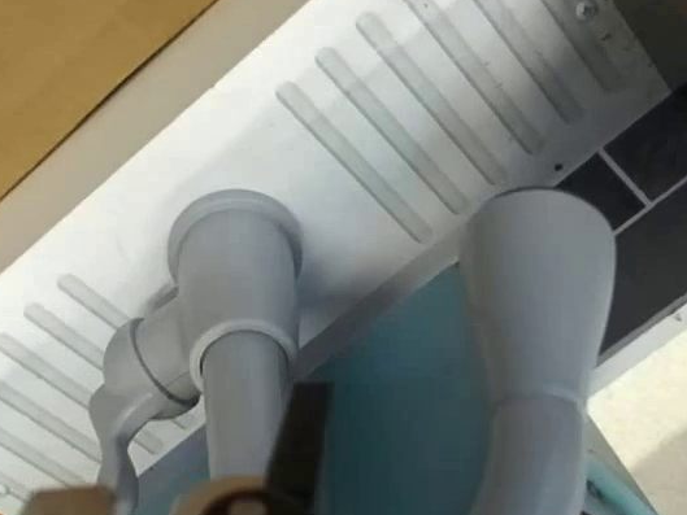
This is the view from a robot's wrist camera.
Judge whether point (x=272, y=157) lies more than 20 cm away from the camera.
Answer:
yes
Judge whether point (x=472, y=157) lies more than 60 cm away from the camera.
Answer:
no
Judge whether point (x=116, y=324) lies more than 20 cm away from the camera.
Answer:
yes
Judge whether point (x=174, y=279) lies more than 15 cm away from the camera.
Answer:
yes
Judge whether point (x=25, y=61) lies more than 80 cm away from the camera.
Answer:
no
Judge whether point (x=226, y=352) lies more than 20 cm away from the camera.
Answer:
yes
